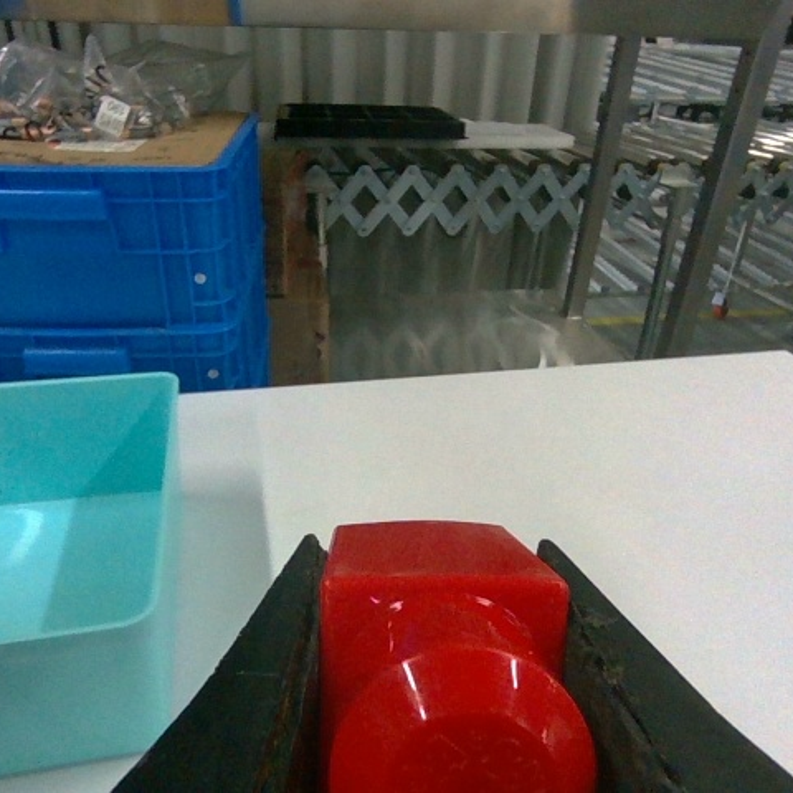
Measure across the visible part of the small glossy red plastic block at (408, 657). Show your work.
Physical size ≈ 3.0 cm
Endpoints: (321, 657), (562, 657)
Apparent size = 562 - 321 = 241 px
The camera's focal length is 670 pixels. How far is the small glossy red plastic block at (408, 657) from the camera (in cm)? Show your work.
Distance = focal length · physical size / apparent size = 670 · 3.0 / 241 = 8.3 cm
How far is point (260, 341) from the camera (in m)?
0.939
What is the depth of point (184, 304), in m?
0.664
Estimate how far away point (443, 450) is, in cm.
58.6
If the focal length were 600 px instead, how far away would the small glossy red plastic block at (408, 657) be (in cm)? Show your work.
Distance = focal length · physical size / apparent size = 600 · 3.0 / 241 = 7.5 cm
